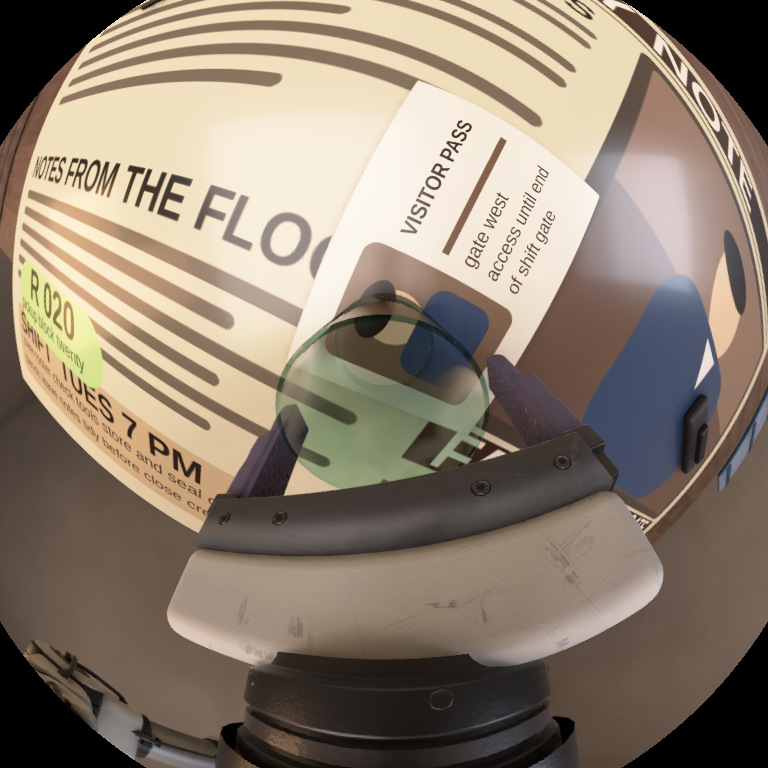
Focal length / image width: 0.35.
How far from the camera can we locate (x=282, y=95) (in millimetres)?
98

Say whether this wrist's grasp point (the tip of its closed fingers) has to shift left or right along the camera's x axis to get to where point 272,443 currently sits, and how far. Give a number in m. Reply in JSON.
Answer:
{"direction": "left", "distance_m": 0.058}

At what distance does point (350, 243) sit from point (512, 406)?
126 mm

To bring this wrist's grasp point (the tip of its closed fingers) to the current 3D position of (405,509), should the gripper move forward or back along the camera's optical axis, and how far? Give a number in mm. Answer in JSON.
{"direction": "back", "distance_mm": 97}

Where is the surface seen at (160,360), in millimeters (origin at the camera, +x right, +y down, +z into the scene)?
(-197, -21, 183)

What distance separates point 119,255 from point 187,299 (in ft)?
0.328

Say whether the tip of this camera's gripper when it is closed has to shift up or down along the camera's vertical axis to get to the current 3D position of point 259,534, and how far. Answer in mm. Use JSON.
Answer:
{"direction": "down", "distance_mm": 32}

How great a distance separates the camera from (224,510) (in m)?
0.067

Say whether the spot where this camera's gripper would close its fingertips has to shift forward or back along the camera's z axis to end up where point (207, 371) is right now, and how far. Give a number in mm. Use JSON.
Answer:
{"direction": "forward", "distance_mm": 35}

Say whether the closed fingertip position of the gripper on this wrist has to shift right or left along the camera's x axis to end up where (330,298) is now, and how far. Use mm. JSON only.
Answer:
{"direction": "left", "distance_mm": 38}

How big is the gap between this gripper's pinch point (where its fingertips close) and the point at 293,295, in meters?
0.091

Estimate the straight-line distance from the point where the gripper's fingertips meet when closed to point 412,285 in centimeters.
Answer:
6.8

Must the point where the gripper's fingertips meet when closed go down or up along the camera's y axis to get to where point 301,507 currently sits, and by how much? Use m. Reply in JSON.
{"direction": "down", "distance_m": 0.025}

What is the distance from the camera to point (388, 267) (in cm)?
15.4

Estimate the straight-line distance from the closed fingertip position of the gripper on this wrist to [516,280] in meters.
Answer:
0.110

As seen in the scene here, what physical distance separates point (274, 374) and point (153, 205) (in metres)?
0.178

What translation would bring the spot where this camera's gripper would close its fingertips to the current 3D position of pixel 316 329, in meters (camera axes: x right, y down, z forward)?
(-0.048, -0.042, 0.019)

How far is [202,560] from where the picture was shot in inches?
1.95

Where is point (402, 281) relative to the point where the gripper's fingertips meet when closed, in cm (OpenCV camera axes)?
(0.7, -6.9, 0.5)

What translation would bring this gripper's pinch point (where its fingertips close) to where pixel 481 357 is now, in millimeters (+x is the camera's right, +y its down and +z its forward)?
(63, -25, 26)
